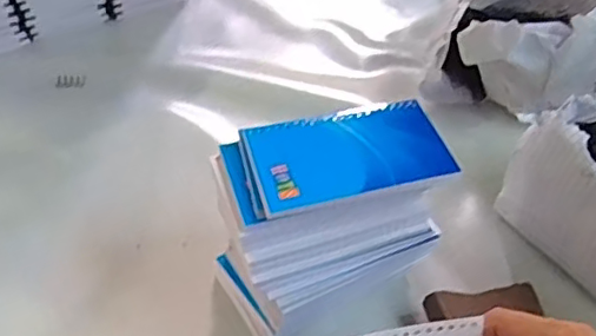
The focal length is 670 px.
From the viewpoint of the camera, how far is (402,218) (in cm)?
46.0

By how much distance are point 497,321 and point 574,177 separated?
0.169m

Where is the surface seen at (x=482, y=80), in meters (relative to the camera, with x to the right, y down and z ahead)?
(0.191, -0.090, 0.680)

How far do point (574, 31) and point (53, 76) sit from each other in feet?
1.776

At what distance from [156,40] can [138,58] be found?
1.50 inches

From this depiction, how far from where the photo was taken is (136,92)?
72.5 cm

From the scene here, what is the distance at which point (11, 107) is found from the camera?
712 millimetres

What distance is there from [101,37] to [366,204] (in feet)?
1.601

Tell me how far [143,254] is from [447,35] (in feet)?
1.165

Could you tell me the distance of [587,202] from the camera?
0.475 meters

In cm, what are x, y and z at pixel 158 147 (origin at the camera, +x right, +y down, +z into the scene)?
(-13.5, -2.0, 66.7)

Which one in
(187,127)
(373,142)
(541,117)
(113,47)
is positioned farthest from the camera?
(113,47)

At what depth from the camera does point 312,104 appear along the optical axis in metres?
0.699

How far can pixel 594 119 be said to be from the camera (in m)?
0.531

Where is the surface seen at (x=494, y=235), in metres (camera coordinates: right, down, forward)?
(0.169, 0.057, 0.566)

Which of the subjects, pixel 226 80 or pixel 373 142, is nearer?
pixel 373 142

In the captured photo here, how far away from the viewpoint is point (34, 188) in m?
0.636

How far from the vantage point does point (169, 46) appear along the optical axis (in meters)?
0.785

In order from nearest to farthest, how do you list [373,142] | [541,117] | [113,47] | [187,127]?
[373,142], [541,117], [187,127], [113,47]

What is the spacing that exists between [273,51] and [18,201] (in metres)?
0.321

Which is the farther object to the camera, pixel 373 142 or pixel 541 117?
pixel 541 117

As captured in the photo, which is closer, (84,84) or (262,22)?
(84,84)

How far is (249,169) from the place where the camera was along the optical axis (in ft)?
1.483
